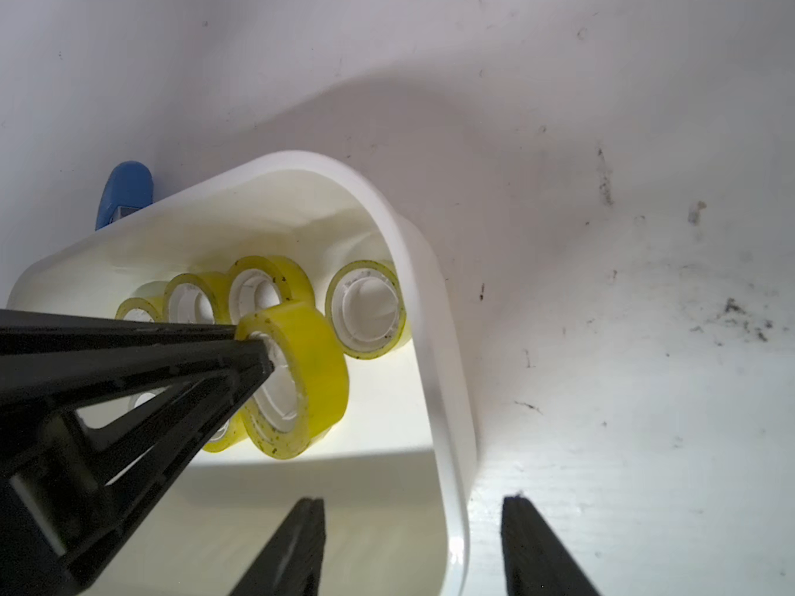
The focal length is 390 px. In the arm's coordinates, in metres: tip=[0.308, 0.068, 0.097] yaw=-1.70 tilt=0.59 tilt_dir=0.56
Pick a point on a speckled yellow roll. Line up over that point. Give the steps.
Speckled yellow roll: at (300, 349)
Spot straight below the gripper: (439, 476)
Error right in the picture ≈ -0.077 m
Error up in the picture ≈ 0.026 m
Picture right, in the arm's axes = (cos(yaw), sin(yaw)) = (cos(-1.70), sin(-1.70)) = (-0.129, -0.992)
Picture up, in the arm's axes = (-sin(yaw), cos(yaw)) = (0.992, -0.129)
Move = error right × picture right + error up × picture up = -0.077 × (-0.129, -0.992) + 0.026 × (0.992, -0.129) = (0.036, 0.073) m
Target = tip + move = (0.308, 0.068) + (0.036, 0.073) = (0.344, 0.141) m
Length of the move = √(0.036² + 0.073²) = 0.081 m
Already lined up (within 0.02 m)? 0.081 ≥ 0.02, so no
